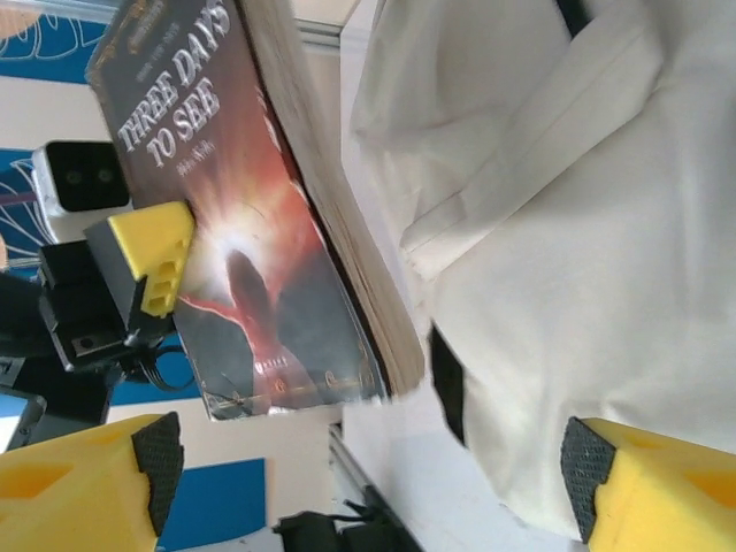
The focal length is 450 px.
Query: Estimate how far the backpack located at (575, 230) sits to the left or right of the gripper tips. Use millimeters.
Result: 96 mm right, more or less.
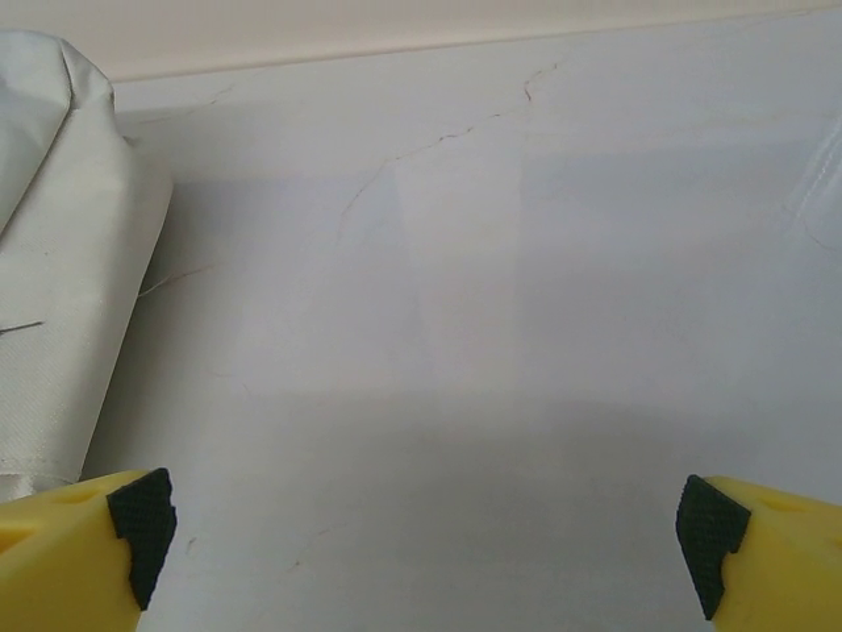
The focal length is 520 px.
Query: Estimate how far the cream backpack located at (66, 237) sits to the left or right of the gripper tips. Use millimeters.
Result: 140 mm left, more or less.
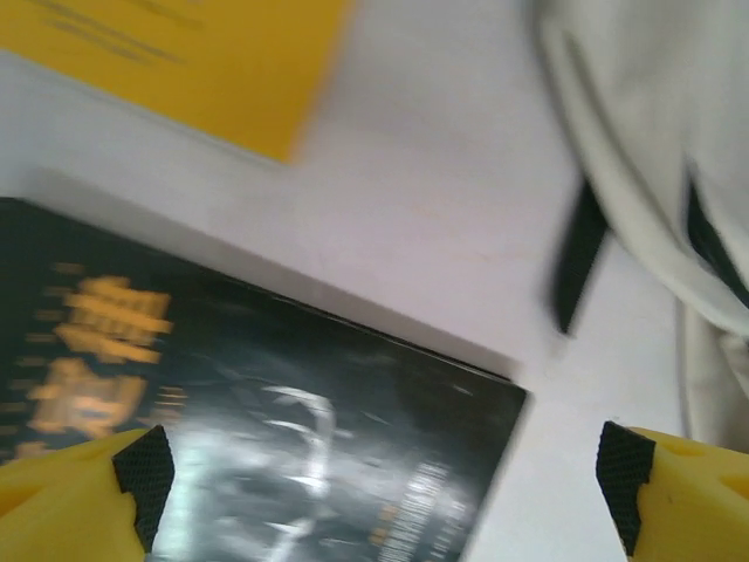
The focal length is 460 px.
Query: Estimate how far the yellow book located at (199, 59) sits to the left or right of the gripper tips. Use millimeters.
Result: 59 mm left, more or less.
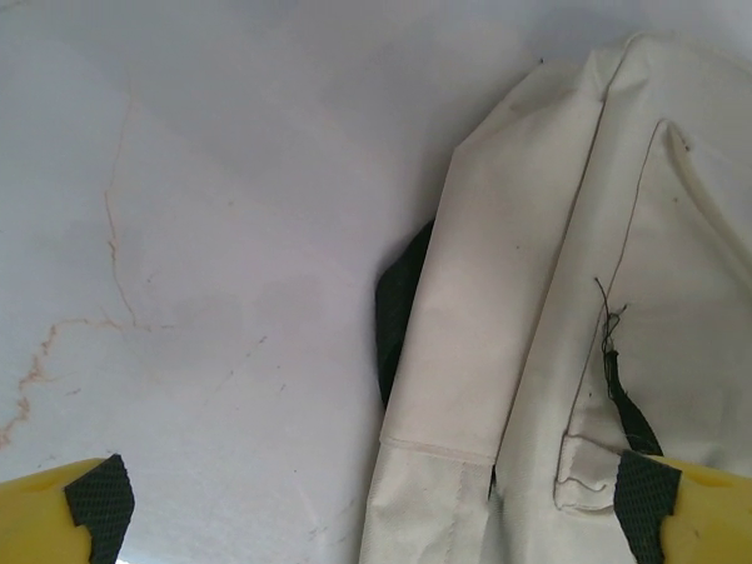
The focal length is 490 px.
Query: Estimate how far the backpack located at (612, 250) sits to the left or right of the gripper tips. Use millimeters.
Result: 105 mm right, more or less.
